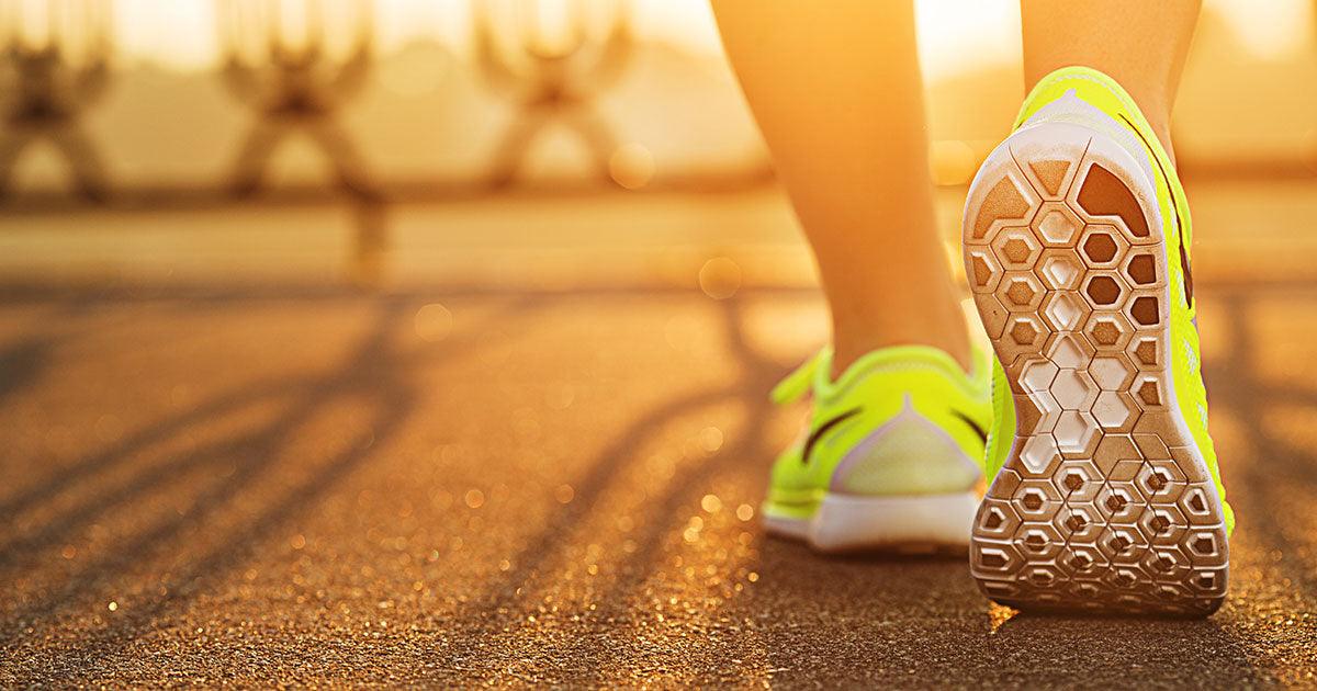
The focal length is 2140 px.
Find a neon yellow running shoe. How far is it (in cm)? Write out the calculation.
Position in the image: (1091, 367)
Edges: (1067, 67), (1114, 608)
Apparent span = sqrt((1114 - 1067)^2 + (608 - 67)^2) = 543 px
Real span ≈ 20.5 cm
Distance from the camera = focal length * real span / apparent span = 2140 * 20.5 / 543 = 80.8 cm
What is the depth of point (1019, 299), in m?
0.808
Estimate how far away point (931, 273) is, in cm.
98.2
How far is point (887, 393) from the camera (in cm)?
96.7
